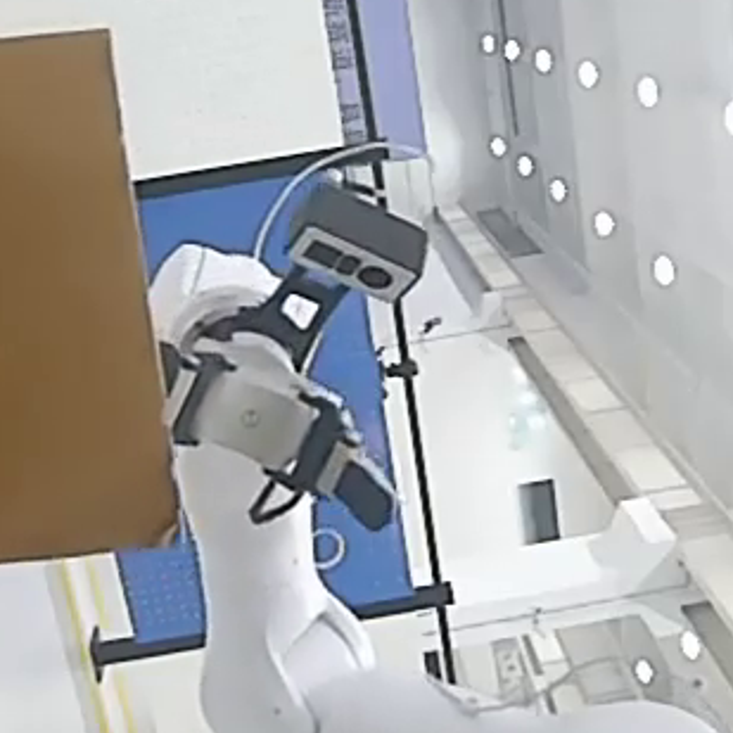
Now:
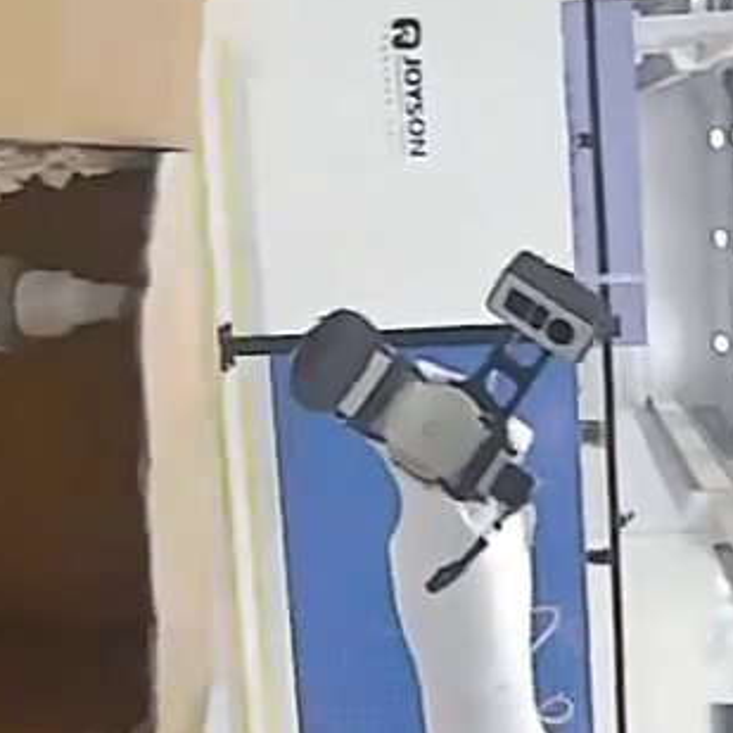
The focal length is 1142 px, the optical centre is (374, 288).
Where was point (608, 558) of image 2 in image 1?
[403, 371]
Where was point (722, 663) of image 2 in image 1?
[525, 446]
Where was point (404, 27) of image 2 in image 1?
out of view
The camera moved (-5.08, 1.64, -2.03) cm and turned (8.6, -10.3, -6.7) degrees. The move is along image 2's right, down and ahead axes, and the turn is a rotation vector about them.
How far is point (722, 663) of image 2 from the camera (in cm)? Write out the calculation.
In image 1: (525, 446)
Lens distortion: small
With the camera's turn undone = (525, 446) rotated by (-8.6, 10.3, 6.7) degrees = (719, 667)
Shift in y = 667 - 663 = 4 px, too small to triangulate
Depth ≈ 682.6 cm
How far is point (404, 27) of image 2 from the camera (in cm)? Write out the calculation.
In image 1: out of view, so can't triangulate
Depth ≈ 300.3 cm
